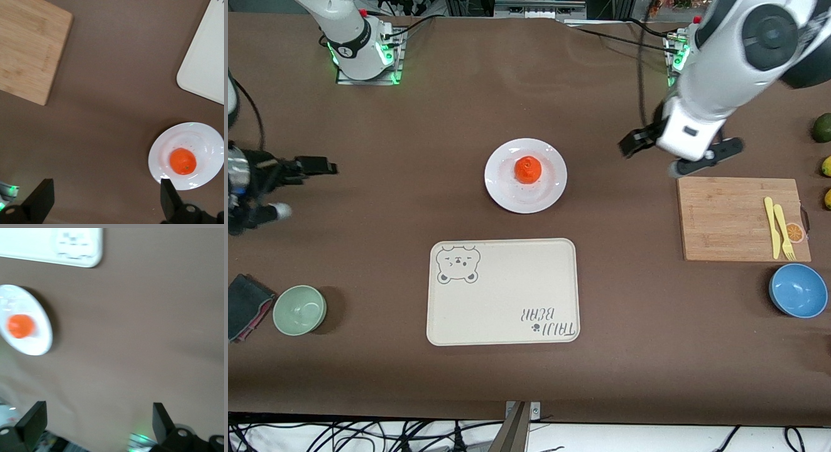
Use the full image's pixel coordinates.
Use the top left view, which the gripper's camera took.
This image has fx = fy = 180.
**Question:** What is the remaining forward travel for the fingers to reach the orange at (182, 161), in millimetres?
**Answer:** 337 millimetres.

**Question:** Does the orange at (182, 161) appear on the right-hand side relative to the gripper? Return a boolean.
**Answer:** True

